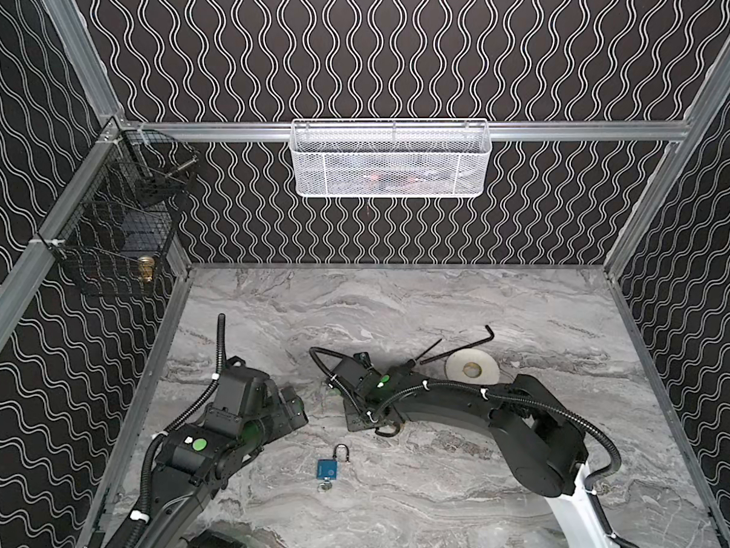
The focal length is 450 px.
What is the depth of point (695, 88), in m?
0.894
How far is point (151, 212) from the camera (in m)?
0.939
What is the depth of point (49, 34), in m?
0.770
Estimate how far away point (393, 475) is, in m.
0.878
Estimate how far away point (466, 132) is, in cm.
92.5
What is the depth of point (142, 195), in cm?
93.7
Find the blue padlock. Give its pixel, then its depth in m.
(326, 469), 0.871 m
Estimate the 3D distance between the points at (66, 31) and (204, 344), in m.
0.642
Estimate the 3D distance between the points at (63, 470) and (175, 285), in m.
0.573
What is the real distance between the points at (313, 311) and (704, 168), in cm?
90.1
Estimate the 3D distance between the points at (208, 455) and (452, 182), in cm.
67.2
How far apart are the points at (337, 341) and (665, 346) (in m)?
0.758
